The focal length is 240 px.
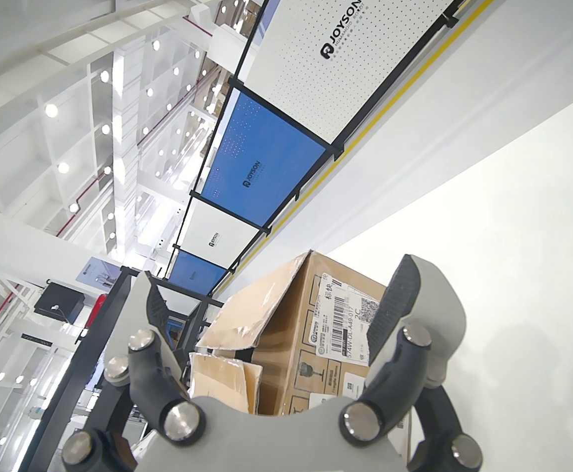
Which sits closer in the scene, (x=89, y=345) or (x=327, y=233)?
(x=89, y=345)

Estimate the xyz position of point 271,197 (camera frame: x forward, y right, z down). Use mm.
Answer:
(2801, -205, -392)

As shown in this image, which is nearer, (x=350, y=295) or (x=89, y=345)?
(x=350, y=295)

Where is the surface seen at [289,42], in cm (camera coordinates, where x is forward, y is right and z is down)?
(182.7, 1.9, -144.5)

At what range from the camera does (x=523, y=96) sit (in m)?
0.957

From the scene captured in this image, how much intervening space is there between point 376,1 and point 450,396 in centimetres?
224.1

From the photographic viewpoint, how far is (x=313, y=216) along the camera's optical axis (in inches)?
89.07

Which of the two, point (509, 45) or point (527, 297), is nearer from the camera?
point (527, 297)

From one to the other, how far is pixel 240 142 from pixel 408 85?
4.954 ft

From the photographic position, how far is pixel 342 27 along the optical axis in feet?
5.651

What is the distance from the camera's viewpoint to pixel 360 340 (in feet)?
0.796

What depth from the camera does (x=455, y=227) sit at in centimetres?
30.2

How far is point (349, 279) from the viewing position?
0.272 meters

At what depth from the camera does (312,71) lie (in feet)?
6.399

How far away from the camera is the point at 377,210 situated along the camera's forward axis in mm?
1491

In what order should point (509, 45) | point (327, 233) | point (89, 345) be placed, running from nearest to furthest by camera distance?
point (89, 345)
point (509, 45)
point (327, 233)

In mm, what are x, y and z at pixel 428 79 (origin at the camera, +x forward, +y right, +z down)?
(1616, 945, -1042)

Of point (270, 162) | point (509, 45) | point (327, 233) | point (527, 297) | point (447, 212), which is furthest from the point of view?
point (270, 162)

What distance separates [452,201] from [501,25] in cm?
168.4

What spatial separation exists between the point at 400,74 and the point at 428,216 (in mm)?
2125

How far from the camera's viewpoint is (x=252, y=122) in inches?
88.62

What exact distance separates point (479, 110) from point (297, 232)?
5.452ft

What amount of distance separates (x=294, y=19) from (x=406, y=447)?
2.306m
